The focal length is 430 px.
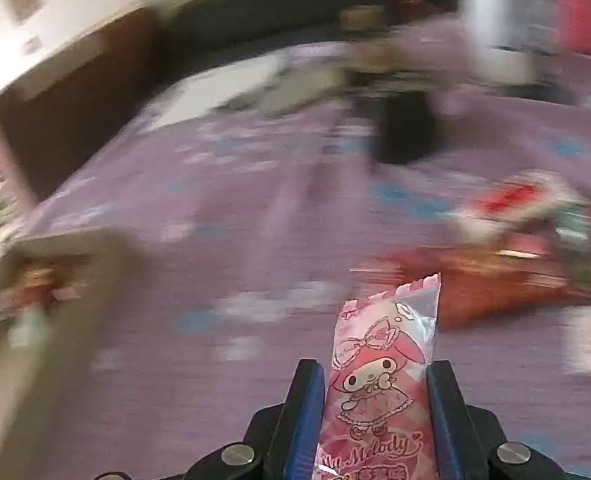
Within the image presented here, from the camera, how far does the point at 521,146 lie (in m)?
0.282

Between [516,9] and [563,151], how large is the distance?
0.156 m

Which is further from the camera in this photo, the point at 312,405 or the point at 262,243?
the point at 262,243

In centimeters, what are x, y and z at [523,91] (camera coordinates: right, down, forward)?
(21.5, -14.9, 36.1)

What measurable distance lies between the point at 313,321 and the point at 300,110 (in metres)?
0.309

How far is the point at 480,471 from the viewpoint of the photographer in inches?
2.69

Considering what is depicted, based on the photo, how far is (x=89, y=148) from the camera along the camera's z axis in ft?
4.854

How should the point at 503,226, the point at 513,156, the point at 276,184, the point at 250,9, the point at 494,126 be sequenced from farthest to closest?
the point at 250,9
the point at 276,184
the point at 494,126
the point at 513,156
the point at 503,226

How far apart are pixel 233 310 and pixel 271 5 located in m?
1.481

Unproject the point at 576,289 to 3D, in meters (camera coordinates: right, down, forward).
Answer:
(0.139, 0.024, 0.182)

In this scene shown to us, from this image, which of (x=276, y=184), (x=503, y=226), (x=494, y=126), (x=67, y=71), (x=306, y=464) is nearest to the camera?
(x=306, y=464)

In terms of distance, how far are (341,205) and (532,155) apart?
143 millimetres

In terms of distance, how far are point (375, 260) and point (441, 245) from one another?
4.1 cm

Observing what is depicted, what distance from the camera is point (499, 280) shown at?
0.197 m

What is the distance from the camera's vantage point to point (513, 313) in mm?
194

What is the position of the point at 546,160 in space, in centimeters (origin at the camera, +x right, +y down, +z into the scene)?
(17.2, -5.8, 26.1)

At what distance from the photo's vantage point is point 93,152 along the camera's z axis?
1502 millimetres

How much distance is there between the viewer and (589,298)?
181 mm

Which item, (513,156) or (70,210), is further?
(70,210)

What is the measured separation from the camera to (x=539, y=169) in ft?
0.850

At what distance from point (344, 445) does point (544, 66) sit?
388 mm

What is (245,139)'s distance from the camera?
466 mm

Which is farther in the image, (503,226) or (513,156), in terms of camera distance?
(513,156)
